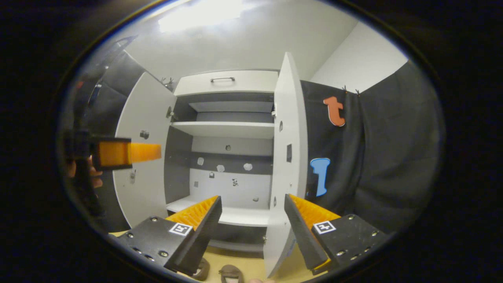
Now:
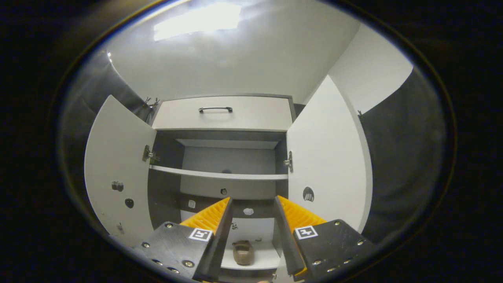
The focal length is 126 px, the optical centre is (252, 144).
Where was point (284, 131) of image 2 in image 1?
[273, 92]
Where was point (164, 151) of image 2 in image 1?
[181, 113]
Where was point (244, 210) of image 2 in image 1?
[244, 166]
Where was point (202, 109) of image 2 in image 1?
[212, 79]
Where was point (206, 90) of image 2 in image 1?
[214, 68]
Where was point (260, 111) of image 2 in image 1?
[256, 79]
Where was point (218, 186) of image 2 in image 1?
[224, 143]
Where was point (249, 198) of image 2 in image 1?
[249, 154]
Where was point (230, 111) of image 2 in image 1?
[233, 80]
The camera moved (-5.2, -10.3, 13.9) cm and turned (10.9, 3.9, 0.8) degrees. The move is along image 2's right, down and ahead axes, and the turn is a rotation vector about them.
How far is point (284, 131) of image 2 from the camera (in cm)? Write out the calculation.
Match in image 1: (273, 92)
Lens distortion: too large to triangulate
Estimated depth ≈ 39.4 cm
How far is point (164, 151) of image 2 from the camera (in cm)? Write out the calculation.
Match in image 1: (181, 113)
Lens distortion: too large to triangulate
Estimated depth ≈ 44.9 cm
